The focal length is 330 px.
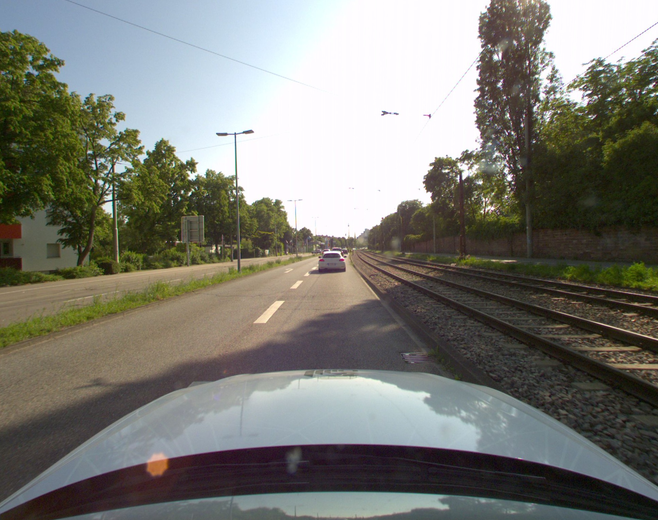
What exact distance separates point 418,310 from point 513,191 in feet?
75.0

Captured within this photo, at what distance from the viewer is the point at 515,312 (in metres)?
7.25

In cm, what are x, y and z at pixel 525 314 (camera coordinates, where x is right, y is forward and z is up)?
(410, 697, -112)

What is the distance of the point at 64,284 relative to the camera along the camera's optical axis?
19.1m

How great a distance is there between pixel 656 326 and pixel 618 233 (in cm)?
1529

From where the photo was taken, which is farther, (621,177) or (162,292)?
(621,177)

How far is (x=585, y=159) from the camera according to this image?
19776mm

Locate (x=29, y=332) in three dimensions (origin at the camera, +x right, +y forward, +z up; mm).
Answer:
(-5344, 5889, -1271)

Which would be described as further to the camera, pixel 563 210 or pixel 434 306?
pixel 563 210

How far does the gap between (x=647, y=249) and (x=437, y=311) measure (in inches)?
593

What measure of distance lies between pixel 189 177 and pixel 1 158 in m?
33.0

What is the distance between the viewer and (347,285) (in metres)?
13.9

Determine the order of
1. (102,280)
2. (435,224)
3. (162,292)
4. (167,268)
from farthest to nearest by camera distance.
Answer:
(435,224)
(167,268)
(102,280)
(162,292)

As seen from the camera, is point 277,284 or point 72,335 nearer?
point 72,335

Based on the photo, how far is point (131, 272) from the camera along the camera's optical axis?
1144 inches

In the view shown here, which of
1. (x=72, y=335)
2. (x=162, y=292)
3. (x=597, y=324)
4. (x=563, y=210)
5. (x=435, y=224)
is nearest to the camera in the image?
(x=597, y=324)

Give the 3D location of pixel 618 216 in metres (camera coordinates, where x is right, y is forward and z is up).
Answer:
(14.49, 16.50, 2.18)

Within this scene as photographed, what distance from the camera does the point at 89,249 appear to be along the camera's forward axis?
24.1 m

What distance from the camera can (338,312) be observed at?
26.3 ft

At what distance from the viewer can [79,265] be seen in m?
23.8

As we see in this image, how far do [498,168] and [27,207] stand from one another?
32.5 m

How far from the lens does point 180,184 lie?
147 ft

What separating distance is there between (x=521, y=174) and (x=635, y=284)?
673 inches
